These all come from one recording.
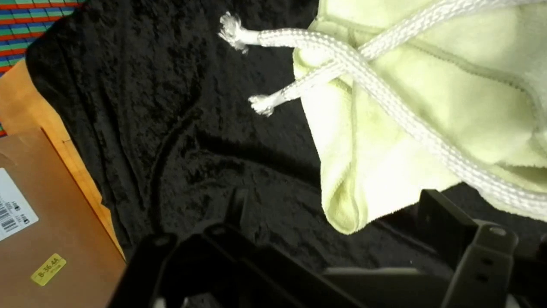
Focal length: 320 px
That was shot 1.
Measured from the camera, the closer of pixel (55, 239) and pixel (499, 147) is pixel (499, 147).
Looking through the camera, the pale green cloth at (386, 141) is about 22.7cm away.
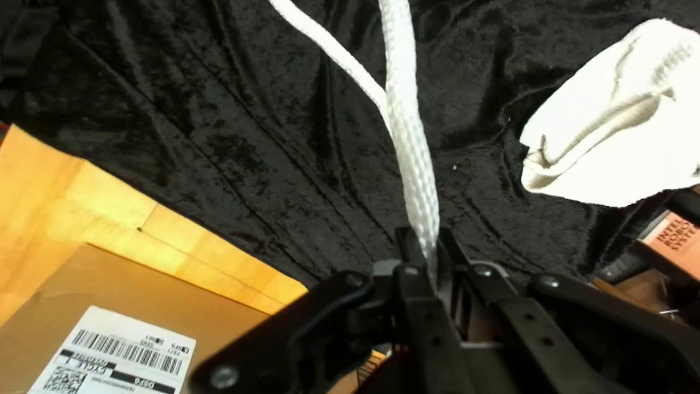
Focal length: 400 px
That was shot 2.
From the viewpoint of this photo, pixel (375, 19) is 35.5cm away.
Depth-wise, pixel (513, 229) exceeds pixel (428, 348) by 38.0cm.
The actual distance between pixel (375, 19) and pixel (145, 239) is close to 33.8cm.
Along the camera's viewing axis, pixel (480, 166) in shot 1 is 21.0cm out.
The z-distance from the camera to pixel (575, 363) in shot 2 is 7.9cm.
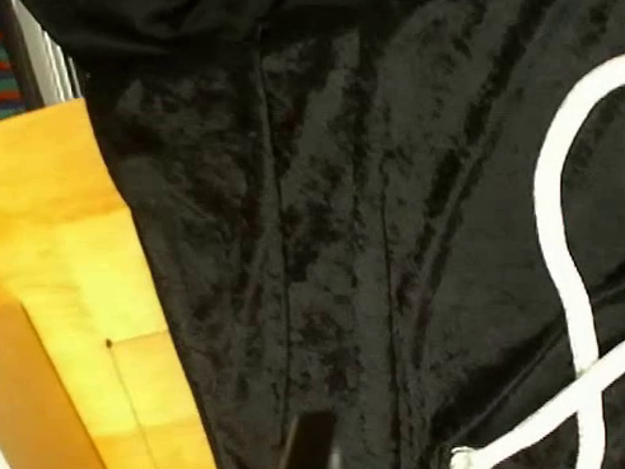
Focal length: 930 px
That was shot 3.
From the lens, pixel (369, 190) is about 52.2cm away.
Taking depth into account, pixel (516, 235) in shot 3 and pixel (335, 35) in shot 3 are 14.7cm apart.
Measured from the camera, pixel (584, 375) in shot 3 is 50.4cm away.
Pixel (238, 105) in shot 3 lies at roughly 53.9cm from the camera.
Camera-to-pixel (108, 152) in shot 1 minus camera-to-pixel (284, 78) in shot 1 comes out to 20.2cm.
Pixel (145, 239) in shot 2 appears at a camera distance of 44.8cm.
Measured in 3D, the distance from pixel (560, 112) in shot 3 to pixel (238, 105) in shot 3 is 17.9cm.
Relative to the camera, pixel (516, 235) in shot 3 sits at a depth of 50.5cm.
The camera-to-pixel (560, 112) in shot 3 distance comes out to 48.5cm.
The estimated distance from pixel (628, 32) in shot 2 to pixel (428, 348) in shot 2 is 41.8cm.
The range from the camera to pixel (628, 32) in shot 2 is 37.2cm.
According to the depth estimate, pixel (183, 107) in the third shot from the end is 36.5cm from the camera.
